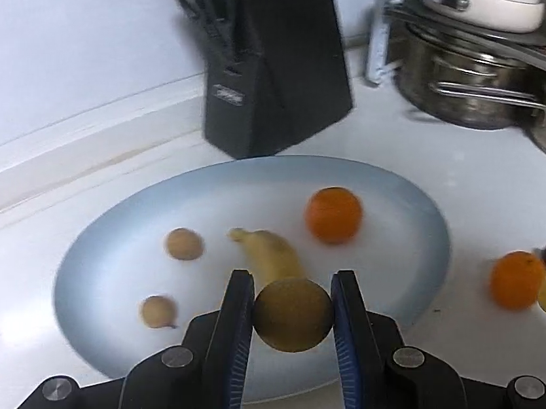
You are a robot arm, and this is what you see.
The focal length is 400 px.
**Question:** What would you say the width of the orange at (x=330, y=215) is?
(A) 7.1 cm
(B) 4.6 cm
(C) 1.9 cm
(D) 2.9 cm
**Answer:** B

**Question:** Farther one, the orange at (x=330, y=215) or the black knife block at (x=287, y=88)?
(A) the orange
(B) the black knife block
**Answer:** B

